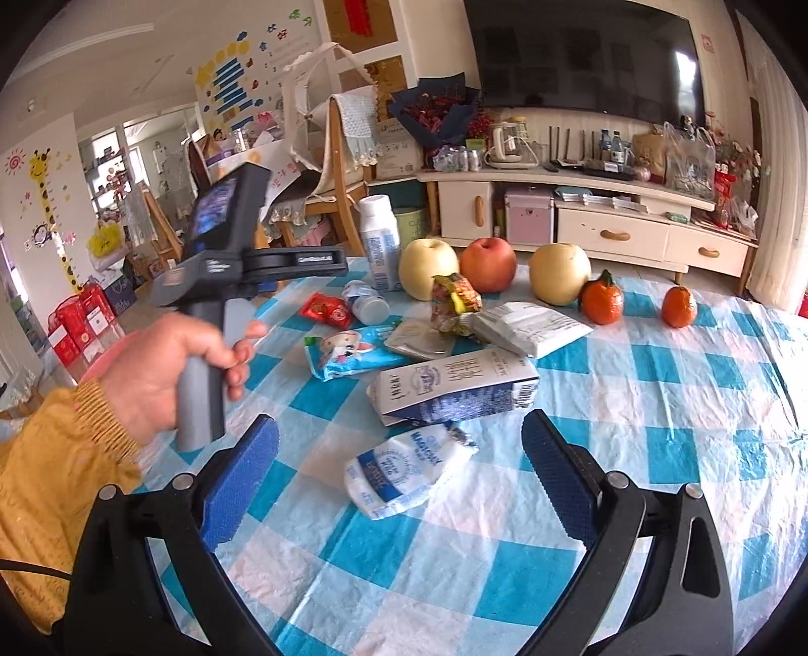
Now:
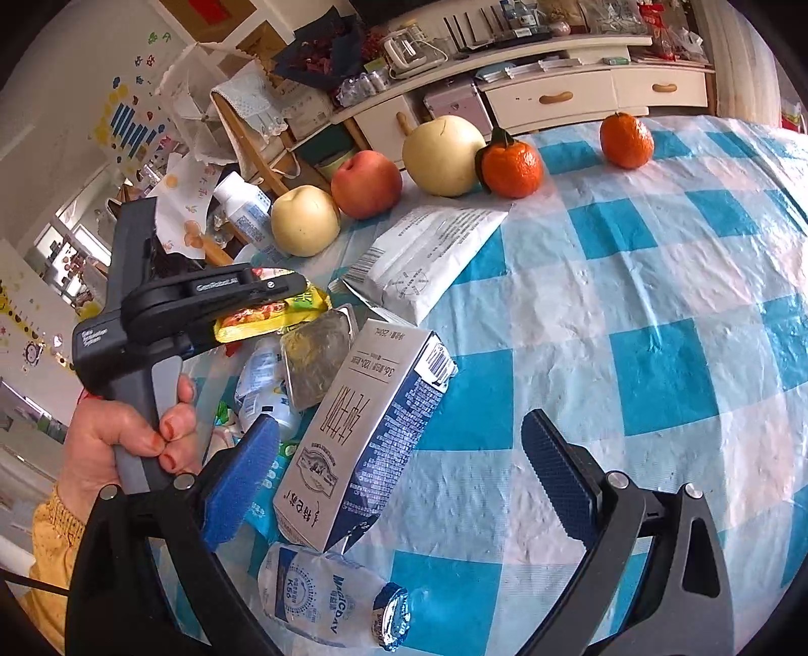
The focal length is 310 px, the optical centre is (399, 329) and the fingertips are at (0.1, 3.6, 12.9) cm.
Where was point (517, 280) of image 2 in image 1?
[596, 380]
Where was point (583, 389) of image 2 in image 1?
[629, 454]
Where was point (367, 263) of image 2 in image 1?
[500, 312]
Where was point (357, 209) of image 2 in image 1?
[480, 281]
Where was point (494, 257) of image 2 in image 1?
[581, 359]
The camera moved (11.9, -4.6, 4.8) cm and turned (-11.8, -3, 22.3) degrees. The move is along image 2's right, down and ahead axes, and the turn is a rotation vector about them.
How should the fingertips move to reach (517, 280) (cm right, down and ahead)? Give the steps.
Same point in image 1: (596, 380)
Lens distortion: too large to triangulate
Depth ~ 18.9 cm
Right of the camera ~ 7.7 cm
Down from the camera ~ -3.2 cm
From the fingertips = (right, down, depth) - fingertips = (7.7, -3.2, 18.9) - (0.1, 3.6, 12.9) = (7.6, -6.8, 6.0) cm
Between the fingers? no
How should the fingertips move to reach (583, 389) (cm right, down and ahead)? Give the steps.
Same point in image 1: (629, 454)
Lens distortion: noticeable, but triangulation still works here
Corrected for the turn = (629, 454) rotated by (11.8, 3, -22.3) degrees = (666, 291)
Disparity in y = 291 - 389 = -98 px
Pixels from centre = 291 - 329 = -38 px
Depth = (focal length * move down - pixels from centre * move ahead) / disparity = (310 * (-4.6) - (-38) * 4.8) / (-98) = (-1426 - (-182.4)) / (-98) = -1243.6 / (-98) = 12.7 cm
Right of the camera ~ 8.8 cm
Down from the camera ~ 2.9 cm
From the fingertips = (right, down, depth) - fingertips = (8.8, 2.9, 12.7) - (0.1, 3.6, 12.9) = (8.7, -0.7, -0.2) cm
Between the fingers? no
